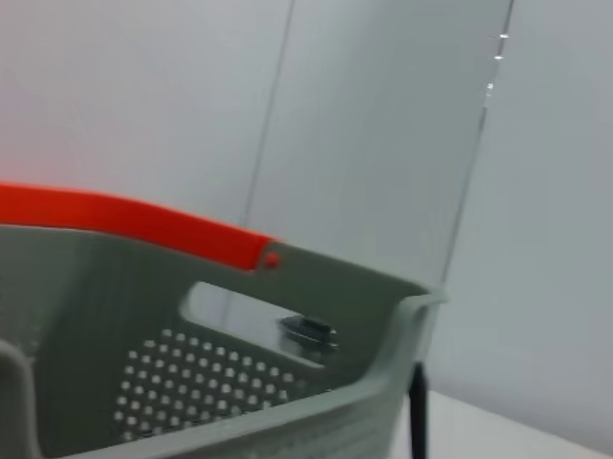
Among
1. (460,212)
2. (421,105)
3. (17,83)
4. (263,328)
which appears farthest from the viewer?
(460,212)

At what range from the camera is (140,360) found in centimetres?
53.9

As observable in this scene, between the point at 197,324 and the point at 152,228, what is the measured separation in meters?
0.07

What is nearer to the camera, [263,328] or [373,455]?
[373,455]

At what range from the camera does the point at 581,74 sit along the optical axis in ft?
3.19

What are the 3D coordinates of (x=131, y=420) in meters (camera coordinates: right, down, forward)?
(-0.110, 0.121, 0.538)

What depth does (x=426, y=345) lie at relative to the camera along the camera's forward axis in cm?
105.4

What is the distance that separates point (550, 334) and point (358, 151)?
1.122 feet

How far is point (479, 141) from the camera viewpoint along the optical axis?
3.373 feet

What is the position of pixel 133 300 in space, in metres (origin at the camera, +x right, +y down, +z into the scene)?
(-0.110, 0.045, 0.540)

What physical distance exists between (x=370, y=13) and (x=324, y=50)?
77 millimetres

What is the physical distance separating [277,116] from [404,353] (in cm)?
36.1

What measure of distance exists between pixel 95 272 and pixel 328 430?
0.812 feet

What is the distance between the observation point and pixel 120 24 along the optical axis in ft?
1.80

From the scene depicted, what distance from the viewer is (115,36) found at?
549 millimetres

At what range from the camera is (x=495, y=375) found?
1.01 metres

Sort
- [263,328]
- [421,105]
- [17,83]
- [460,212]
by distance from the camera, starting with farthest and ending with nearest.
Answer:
[460,212], [421,105], [263,328], [17,83]

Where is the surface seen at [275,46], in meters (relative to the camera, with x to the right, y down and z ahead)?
(-0.025, -0.147, 0.683)

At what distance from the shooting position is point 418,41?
86.6 cm

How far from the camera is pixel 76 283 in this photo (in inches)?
21.08

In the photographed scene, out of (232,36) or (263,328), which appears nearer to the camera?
(232,36)

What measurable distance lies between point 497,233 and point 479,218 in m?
0.03

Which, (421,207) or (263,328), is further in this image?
(421,207)
